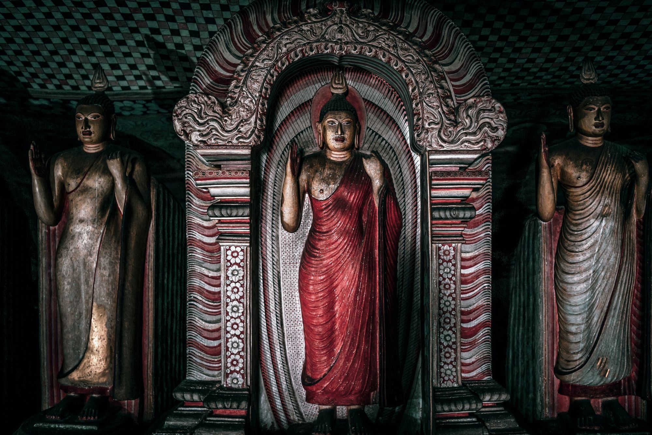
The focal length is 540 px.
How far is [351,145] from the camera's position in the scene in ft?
13.2

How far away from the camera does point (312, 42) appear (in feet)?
12.5

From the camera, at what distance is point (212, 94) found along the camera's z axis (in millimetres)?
3797

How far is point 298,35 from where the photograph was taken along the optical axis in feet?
12.5

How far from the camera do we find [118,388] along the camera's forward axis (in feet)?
12.6

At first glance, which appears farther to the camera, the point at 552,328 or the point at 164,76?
the point at 164,76

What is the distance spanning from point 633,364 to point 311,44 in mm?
3277

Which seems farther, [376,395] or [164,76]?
[164,76]

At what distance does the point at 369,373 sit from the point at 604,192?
2135 mm

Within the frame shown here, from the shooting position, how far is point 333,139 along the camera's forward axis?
3945mm

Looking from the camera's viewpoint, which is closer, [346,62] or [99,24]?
[346,62]

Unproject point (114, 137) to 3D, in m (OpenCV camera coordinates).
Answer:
(-1.67, -0.63, 4.31)

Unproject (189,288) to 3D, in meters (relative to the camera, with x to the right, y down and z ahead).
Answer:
(-0.95, 0.50, 3.80)

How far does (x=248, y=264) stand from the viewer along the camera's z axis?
3.70m

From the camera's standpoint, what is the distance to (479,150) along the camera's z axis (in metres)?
3.63

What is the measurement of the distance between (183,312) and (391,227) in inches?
72.1

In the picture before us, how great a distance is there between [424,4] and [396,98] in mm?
683

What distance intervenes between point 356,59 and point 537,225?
1.83 meters

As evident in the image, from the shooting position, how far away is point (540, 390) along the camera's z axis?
13.1 ft

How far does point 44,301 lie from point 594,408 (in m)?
4.18

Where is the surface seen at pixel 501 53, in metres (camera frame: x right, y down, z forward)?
(1.61, -1.50, 5.00)
